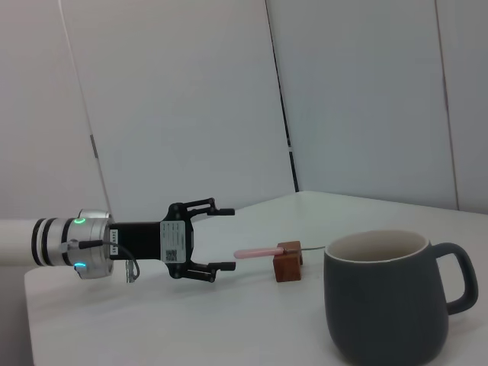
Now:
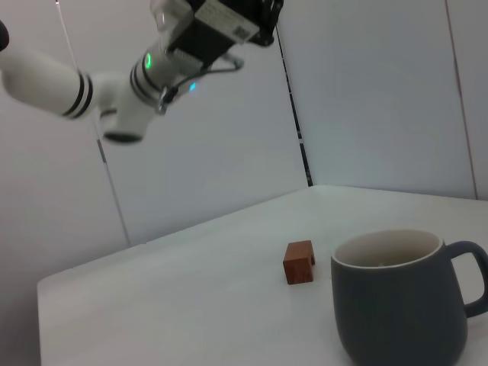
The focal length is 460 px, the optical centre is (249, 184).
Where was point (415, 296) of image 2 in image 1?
[402, 290]
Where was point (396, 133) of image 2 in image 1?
[383, 144]
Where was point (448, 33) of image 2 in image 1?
[438, 50]
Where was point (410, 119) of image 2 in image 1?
[398, 130]
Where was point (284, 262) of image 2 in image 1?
[274, 260]
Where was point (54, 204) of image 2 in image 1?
[44, 197]
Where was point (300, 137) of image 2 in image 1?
[289, 145]
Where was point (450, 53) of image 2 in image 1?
[438, 69]
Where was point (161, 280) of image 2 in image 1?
[150, 275]
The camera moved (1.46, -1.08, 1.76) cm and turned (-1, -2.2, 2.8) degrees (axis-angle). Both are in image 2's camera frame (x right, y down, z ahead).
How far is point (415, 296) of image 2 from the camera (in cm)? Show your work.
Match in image 1: (402, 290)
Lens distortion: small
Without the rotation = (402, 290) rotated by (1, 2.2, -2.8) degrees = (426, 275)
Parallax in y = 275 − 296 = -21 px
Pixels from centre = 275 − 184 = 91 px
Depth = (focal length × move down − pixels from centre × move ahead) ÷ parallax = (460 × (-1.08) − 91 × 1.76) ÷ (-21) = (-496.8 − 160.16) ÷ (-21) = -656.96 ÷ (-21) = 31.3 cm
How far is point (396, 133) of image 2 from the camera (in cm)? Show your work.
Match in image 1: (383, 144)
Lens distortion: small
Without the rotation = (383, 144) rotated by (1, 2.2, -2.8) degrees = (400, 128)
Parallax in y = 128 − 133 = -5 px, too small to triangulate
Depth by eye ≈ 77.6 cm
